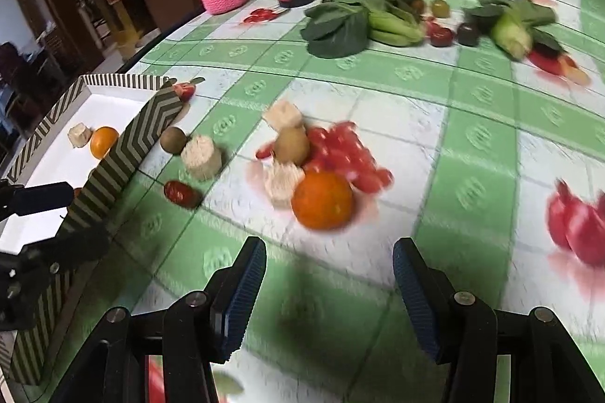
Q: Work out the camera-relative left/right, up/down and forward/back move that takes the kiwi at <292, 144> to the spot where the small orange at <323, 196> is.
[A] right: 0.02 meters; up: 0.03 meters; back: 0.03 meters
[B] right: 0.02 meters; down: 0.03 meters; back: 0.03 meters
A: [B]
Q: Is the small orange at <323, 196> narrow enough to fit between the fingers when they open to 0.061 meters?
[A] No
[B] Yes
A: [B]
